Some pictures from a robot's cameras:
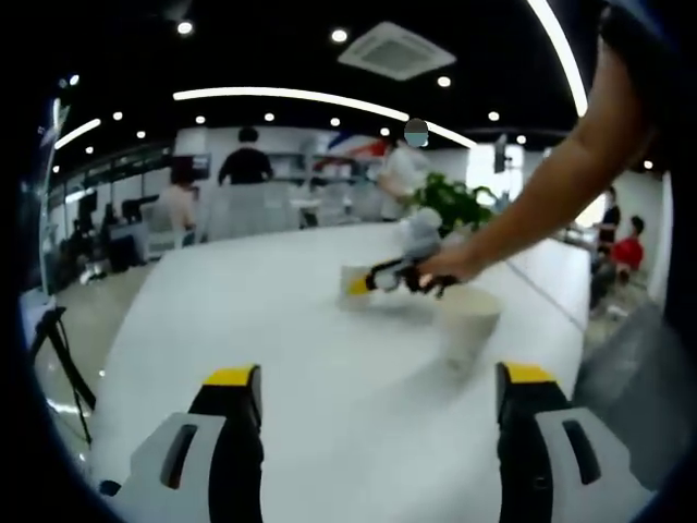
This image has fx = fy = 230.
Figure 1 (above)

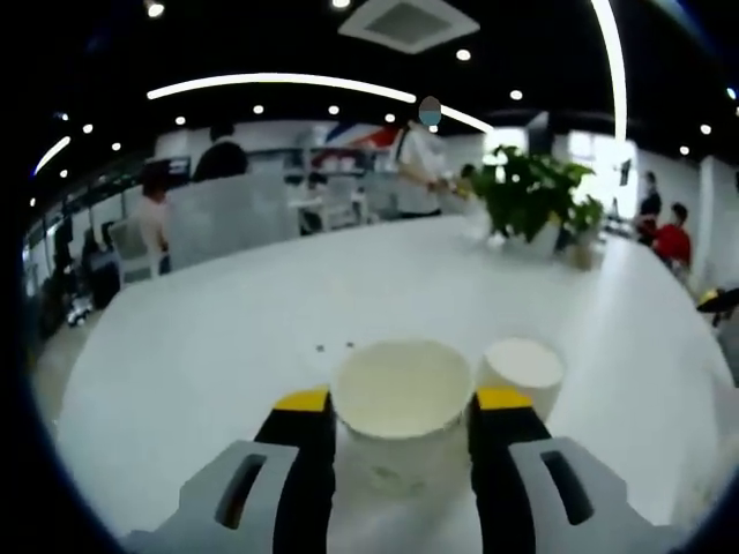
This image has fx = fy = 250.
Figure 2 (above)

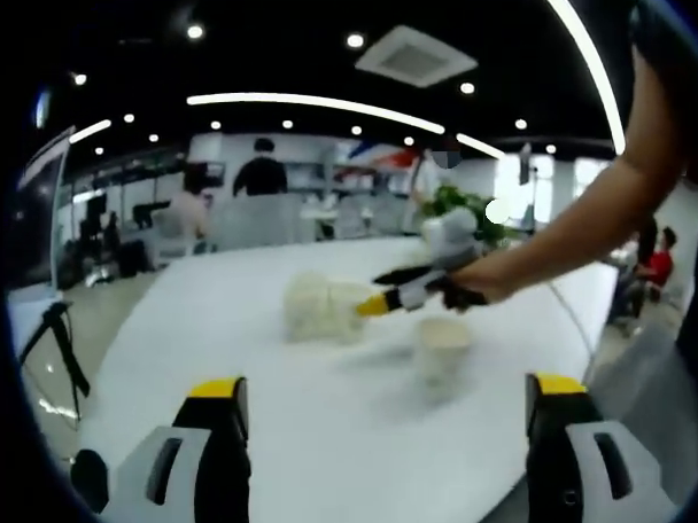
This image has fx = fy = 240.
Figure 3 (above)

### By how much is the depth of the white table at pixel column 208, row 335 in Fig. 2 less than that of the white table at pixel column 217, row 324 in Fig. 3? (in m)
0.166 m

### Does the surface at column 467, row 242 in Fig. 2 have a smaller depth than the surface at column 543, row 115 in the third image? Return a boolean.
True

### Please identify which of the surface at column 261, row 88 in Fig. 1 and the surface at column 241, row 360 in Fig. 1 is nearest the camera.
The surface at column 241, row 360 in Fig. 1

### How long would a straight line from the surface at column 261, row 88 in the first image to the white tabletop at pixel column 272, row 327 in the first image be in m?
3.829 m

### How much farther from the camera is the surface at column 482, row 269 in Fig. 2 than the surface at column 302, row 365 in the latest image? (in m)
0.167 m

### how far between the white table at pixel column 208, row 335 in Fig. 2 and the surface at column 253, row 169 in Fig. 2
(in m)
4.706 m

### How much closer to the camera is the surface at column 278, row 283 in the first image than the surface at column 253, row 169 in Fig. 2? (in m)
3.166 m

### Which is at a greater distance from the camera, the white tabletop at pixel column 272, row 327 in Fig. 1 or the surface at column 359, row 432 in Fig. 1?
The white tabletop at pixel column 272, row 327 in Fig. 1

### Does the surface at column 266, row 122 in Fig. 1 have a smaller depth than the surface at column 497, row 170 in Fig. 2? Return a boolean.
False

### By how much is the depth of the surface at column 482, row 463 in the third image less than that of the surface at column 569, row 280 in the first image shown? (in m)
0.470 m

